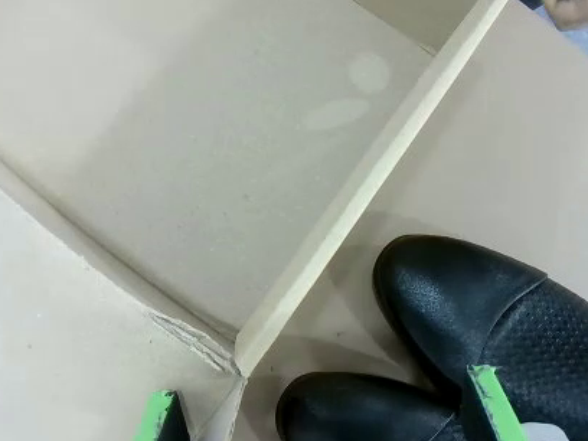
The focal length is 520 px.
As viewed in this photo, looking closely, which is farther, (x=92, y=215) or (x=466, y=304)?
(x=92, y=215)

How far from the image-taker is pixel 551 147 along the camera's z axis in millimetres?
305

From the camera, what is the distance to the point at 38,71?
11.01 inches

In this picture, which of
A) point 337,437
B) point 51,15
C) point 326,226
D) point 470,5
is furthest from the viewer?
point 51,15

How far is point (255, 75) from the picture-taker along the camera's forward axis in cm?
29.3

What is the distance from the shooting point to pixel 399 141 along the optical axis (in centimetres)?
16.5

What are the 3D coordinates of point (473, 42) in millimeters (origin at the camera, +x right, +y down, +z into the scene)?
(65, -65, 176)

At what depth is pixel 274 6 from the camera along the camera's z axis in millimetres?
302

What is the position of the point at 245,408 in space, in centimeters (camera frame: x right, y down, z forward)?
(-2.5, 9.6, 25.7)

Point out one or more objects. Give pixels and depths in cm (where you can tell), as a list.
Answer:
- box wall (369, 196)
- shoes (499, 342): 22.8 cm

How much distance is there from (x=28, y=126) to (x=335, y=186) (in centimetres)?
17.9

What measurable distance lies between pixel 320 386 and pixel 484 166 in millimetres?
161

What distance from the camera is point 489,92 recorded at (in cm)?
30.7

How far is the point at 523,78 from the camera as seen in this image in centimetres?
31.3

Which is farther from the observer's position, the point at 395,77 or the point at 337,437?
the point at 395,77

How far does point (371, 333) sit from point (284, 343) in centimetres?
4.6

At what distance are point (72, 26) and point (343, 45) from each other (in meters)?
0.166

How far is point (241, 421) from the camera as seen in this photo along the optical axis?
0.841ft
